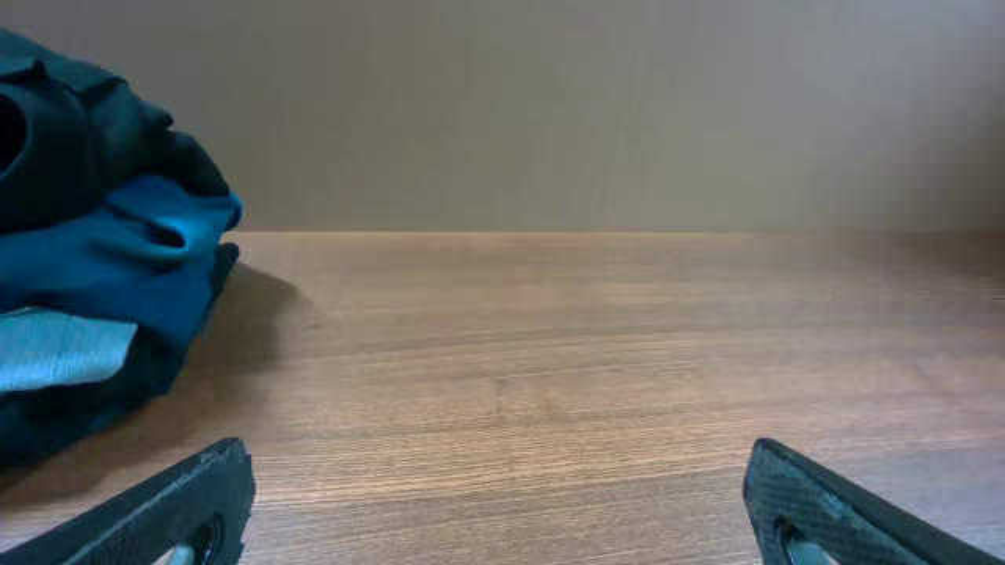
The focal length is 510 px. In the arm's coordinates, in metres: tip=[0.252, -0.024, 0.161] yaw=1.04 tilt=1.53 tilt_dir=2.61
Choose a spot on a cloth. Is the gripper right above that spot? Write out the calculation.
Cloth: pixel (60, 347)
Where the gripper would land: below the image
Offset right in the image ≈ -0.231 m
Offset up in the image ≈ 0.152 m
Image right, in the arm's axes = (cos(yaw), sin(yaw)) = (cos(1.04), sin(1.04)) = (0.506, 0.862)
Image up, in the arm's axes = (-sin(yaw), cos(yaw)) = (-0.862, 0.506)
Move = offset right × image right + offset up × image up = -0.231 × (0.506, 0.862) + 0.152 × (-0.862, 0.506) = (-0.248, -0.122) m
Goal = tip + move = (0.252, -0.024) + (-0.248, -0.122) = (0.004, -0.146) m
Distance to move = √((-0.248)² + (-0.122)²) = 0.276 m
Lined up (within 0.02 m)? 0.276 ≥ 0.02, so no
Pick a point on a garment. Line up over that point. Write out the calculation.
Garment: pixel (120, 269)
Where the gripper would land: below the image
Offset right in the image ≈ -0.223 m
Offset up in the image ≈ 0.198 m
Image right, in the arm's axes = (cos(yaw), sin(yaw)) = (cos(1.04), sin(1.04)) = (0.506, 0.862)
Image up, in the arm's axes = (-sin(yaw), cos(yaw)) = (-0.862, 0.506)
Move = offset right × image right + offset up × image up = -0.223 × (0.506, 0.862) + 0.198 × (-0.862, 0.506) = (-0.284, -0.092) m
Goal = tip + move = (0.252, -0.024) + (-0.284, -0.092) = (-0.032, -0.116) m
Distance to move = √((-0.284)² + (-0.092)²) = 0.299 m
Lined up already (within 0.02 m)? 0.299 ≥ 0.02, so no
